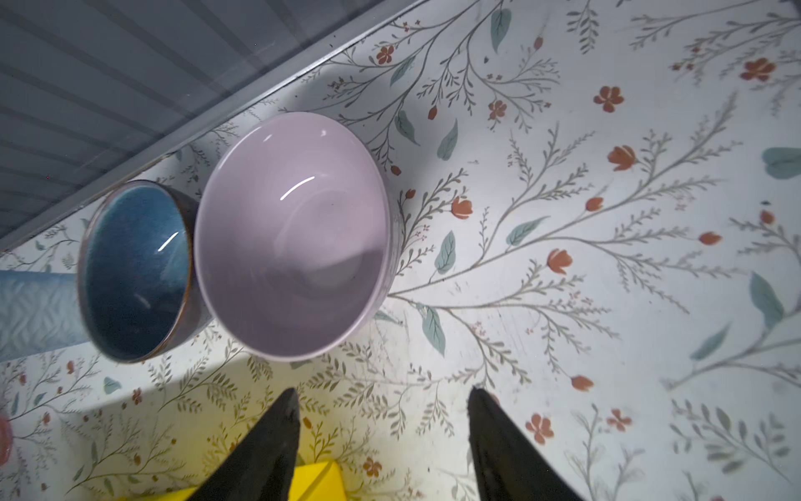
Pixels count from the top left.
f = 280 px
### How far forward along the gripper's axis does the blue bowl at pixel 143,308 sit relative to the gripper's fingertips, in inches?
6.4 in

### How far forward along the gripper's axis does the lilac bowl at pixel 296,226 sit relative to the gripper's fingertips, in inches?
7.2 in

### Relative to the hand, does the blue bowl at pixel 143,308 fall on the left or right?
Left

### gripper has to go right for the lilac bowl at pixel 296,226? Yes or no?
No

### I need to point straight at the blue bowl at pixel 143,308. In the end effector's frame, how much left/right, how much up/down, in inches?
Left 9.4 in; down 3.6 in

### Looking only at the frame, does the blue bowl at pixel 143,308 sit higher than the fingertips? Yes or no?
Yes

